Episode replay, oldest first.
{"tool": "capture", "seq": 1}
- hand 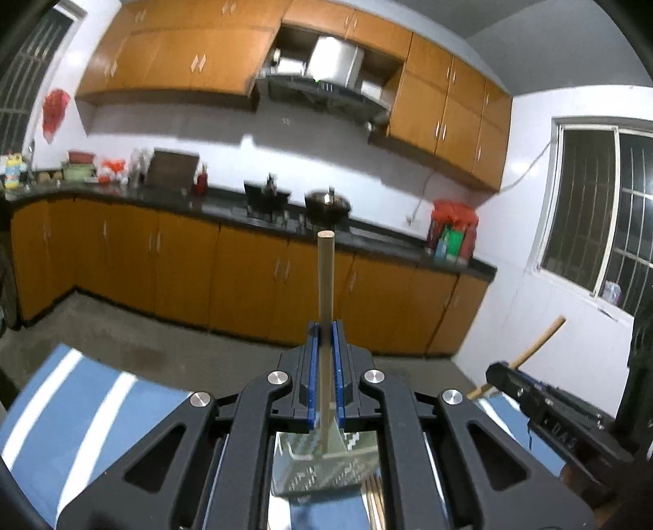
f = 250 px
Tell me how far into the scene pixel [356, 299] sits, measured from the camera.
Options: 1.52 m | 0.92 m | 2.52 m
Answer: 1.52 m
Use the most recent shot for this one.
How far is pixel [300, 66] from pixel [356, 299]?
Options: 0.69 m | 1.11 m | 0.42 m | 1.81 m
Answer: 1.81 m
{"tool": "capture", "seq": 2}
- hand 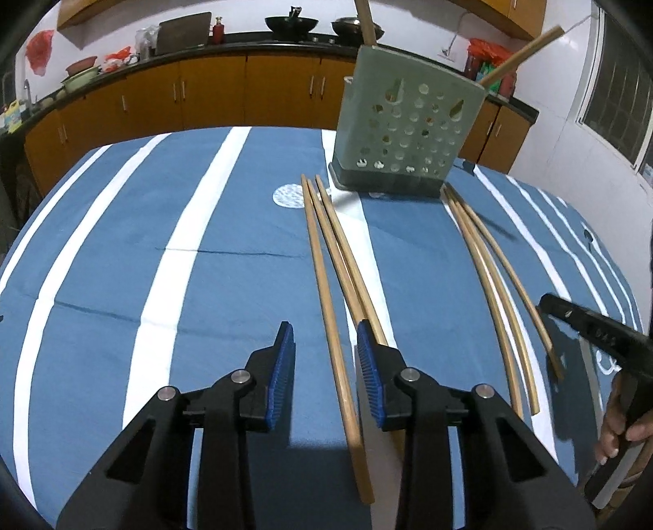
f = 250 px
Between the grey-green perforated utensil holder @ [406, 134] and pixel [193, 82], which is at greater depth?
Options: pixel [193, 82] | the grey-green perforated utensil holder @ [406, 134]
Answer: pixel [193, 82]
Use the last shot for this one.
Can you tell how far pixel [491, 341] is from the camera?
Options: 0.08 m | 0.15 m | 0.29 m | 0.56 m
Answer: 0.15 m
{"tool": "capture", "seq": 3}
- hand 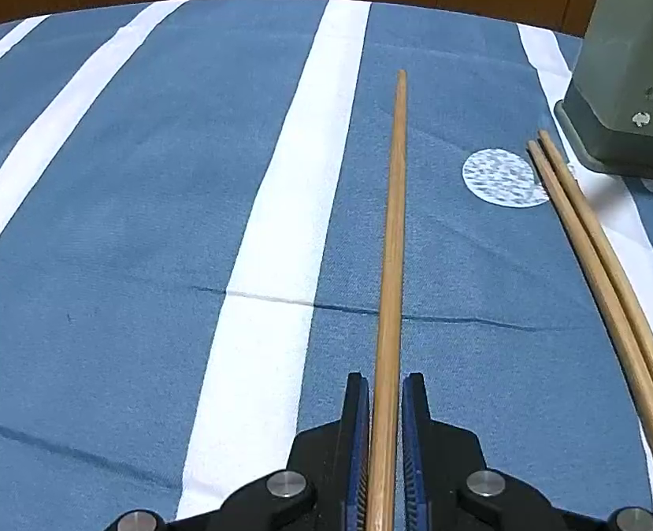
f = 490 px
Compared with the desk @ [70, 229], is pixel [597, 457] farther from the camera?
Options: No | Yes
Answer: No
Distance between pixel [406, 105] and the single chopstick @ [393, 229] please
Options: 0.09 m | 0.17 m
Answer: 0.09 m
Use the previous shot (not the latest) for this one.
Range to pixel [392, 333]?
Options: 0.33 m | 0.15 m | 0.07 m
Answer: 0.15 m
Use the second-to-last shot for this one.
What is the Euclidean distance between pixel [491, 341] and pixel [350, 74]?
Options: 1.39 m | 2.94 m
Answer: 1.39 m
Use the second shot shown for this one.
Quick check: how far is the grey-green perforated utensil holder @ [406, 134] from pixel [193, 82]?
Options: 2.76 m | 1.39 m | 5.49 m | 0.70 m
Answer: 1.39 m
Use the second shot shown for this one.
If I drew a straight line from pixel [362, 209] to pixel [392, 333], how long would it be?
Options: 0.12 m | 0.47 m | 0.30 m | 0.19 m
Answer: 0.12 m
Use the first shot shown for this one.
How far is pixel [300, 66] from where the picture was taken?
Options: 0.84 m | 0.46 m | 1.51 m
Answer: 1.51 m
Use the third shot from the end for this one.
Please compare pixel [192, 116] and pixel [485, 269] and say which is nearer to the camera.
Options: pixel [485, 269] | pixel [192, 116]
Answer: pixel [192, 116]
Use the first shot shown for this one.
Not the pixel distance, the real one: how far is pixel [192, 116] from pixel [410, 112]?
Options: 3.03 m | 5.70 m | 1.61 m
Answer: 1.61 m
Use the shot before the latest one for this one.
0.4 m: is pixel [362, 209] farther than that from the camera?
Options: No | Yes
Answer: No
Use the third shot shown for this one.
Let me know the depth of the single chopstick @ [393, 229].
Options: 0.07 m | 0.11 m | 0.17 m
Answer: 0.17 m
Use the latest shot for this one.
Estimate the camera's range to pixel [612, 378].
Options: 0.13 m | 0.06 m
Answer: 0.13 m
